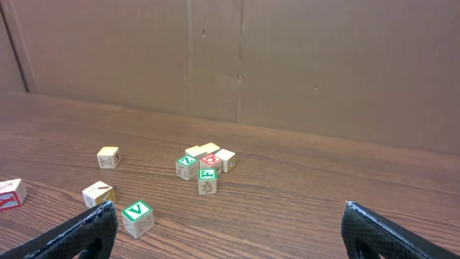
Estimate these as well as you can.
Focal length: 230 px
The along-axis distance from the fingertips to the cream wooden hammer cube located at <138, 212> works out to 15.8 cm.
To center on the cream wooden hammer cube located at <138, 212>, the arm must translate left.
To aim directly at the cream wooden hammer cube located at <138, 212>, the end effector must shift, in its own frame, down.
